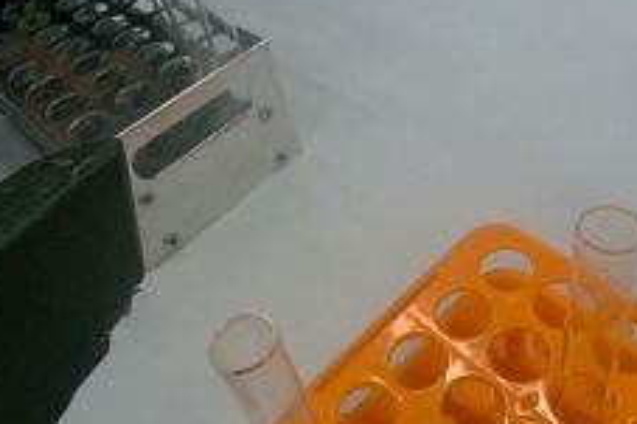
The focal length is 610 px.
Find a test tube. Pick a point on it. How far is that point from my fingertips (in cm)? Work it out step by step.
Where the fingertips would meet: pixel (442, 209), depth ~ 11.2 cm
Test tube: pixel (248, 355), depth ~ 13.3 cm
Forward = object depth - fingertip depth = 13.3 - 11.2 = 2.1 cm
Right of the fingertips ~ -4.1 cm
Down from the fingertips ~ 3.3 cm
Straight-line distance = sqrt(forward**2 + right**2 + down**2) = sqrt(2.1**2 + (-4.1)**2 + 3.3**2) = 5.7 cm
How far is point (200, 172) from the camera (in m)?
0.291
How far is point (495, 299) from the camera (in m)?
0.200
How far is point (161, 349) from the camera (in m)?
0.262
